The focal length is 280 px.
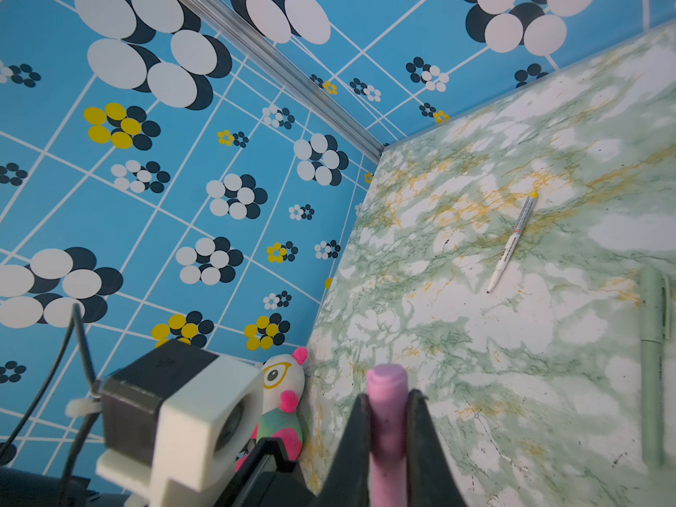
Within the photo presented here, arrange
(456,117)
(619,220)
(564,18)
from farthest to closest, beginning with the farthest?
(456,117)
(564,18)
(619,220)

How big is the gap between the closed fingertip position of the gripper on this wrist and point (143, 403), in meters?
0.08

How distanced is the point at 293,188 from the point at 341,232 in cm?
16.6

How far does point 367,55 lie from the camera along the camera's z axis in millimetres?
548

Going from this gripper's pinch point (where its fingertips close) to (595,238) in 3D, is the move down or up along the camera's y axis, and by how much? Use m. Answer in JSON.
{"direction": "up", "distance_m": 0.062}

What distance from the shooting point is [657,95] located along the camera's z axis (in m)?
0.24

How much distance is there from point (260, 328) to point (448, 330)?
0.47 metres

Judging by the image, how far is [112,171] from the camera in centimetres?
56.9

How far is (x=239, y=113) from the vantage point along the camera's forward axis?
0.66 metres

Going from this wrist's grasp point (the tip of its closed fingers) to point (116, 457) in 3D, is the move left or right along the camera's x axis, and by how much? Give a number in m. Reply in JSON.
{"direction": "left", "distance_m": 0.095}

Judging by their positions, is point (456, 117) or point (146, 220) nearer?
point (456, 117)

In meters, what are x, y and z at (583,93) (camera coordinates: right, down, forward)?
(0.313, -0.193, 0.311)

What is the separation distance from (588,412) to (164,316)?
2.208 feet

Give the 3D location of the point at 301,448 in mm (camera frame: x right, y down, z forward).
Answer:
(-57, 317, 515)

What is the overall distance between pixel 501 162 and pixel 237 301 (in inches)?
22.97

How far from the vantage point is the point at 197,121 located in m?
0.62

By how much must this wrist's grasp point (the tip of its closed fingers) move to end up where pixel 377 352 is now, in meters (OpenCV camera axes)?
(0.052, 0.101, 0.357)

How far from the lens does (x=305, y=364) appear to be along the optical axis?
62.7cm

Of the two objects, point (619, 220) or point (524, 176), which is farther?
point (524, 176)

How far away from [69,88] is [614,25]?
823 mm

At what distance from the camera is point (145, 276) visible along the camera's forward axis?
1.965 ft

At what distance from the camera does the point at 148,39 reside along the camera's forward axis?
58.0 cm

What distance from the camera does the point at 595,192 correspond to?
0.26 metres

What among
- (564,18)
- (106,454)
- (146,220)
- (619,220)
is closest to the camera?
(106,454)

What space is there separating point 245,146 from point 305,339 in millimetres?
454

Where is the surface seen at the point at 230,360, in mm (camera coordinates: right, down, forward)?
(-44, 42, 130)

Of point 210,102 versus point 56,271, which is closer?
point 56,271
